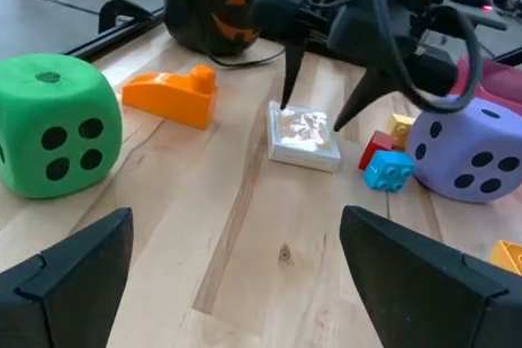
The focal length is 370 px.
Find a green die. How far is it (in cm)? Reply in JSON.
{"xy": [47, 122], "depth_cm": 22.3}
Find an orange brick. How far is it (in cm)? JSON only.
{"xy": [171, 95], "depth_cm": 35.9}
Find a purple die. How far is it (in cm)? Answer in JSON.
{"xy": [473, 153], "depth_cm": 31.8}
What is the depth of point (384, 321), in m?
0.086
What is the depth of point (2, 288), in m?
0.060
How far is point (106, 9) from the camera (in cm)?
55.1
